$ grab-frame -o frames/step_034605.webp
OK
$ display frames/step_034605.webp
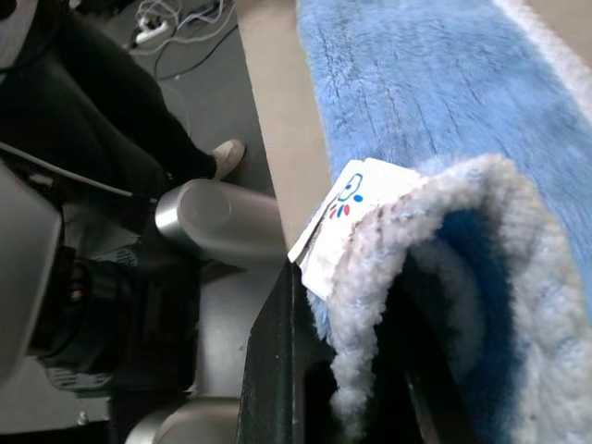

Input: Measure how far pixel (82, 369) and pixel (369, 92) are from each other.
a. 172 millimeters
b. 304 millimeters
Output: b. 304 millimeters
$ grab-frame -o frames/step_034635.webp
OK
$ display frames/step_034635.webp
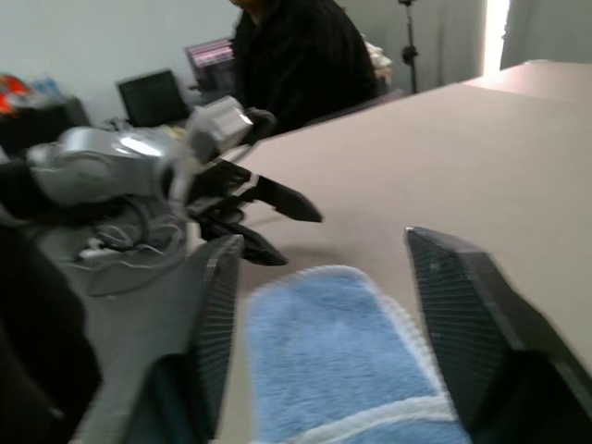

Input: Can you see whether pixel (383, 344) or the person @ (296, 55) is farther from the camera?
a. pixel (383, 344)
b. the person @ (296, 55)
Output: b. the person @ (296, 55)
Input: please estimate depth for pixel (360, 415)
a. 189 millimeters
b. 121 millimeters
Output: a. 189 millimeters
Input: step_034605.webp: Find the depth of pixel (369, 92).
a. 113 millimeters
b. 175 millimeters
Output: b. 175 millimeters
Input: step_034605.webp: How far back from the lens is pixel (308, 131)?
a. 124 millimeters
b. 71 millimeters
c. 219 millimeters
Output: c. 219 millimeters
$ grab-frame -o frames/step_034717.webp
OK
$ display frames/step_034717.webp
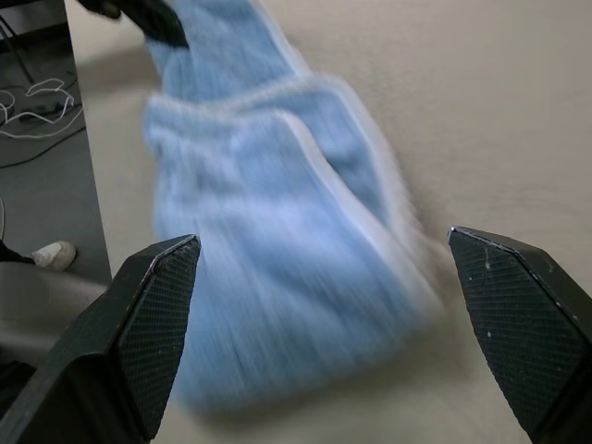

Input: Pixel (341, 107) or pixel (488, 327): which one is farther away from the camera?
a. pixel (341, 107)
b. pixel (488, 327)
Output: a. pixel (341, 107)
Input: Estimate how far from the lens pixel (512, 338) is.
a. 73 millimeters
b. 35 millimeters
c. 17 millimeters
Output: a. 73 millimeters
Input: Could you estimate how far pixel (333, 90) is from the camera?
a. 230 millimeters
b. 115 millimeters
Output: a. 230 millimeters
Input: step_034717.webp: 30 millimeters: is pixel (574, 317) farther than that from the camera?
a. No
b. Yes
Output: b. Yes
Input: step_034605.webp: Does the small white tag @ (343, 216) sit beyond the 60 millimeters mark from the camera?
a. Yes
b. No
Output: a. Yes
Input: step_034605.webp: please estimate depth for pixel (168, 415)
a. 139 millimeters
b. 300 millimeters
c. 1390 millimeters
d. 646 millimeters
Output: b. 300 millimeters
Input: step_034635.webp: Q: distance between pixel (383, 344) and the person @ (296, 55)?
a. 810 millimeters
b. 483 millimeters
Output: a. 810 millimeters
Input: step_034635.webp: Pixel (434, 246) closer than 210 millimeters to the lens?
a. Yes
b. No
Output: a. Yes
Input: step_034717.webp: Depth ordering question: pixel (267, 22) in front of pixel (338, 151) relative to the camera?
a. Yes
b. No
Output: b. No
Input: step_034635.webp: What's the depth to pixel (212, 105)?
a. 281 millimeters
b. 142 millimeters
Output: a. 281 millimeters
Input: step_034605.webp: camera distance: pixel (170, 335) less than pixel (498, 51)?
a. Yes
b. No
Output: b. No
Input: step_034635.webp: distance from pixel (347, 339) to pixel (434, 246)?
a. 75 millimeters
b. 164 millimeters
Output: b. 164 millimeters
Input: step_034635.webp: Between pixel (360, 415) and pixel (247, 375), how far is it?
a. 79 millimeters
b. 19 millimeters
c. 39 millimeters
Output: a. 79 millimeters
